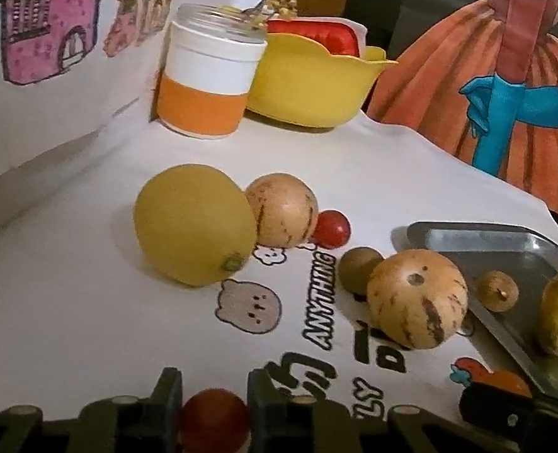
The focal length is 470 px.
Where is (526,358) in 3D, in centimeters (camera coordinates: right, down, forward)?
(14.3, 7.1, 23.1)

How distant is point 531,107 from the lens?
824 millimetres

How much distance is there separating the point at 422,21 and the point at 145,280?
0.77 metres

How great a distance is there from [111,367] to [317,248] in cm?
16.1

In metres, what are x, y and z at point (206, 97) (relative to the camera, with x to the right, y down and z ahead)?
(-0.058, -0.109, 0.377)

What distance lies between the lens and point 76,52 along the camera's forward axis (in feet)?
0.72

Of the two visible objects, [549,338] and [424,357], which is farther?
[549,338]

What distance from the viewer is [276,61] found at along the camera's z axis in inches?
16.78

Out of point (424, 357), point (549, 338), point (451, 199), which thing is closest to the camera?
point (424, 357)

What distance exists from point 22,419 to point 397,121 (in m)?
0.88

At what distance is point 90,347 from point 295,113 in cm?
35.4

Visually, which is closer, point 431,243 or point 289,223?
point 289,223

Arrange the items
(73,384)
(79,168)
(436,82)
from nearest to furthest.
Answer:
(73,384) → (79,168) → (436,82)

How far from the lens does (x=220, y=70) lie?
367 millimetres

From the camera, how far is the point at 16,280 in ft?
0.60

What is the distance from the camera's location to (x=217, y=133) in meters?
0.40

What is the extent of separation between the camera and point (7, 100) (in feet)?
0.58

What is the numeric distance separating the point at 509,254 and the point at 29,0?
39.6 centimetres

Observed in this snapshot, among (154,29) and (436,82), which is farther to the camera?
(436,82)

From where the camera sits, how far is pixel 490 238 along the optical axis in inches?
14.80

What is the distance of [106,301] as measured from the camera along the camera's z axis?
194 millimetres

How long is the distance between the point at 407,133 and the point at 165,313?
51.3 cm

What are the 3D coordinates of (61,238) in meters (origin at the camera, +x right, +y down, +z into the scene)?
(-0.111, 0.005, 0.221)
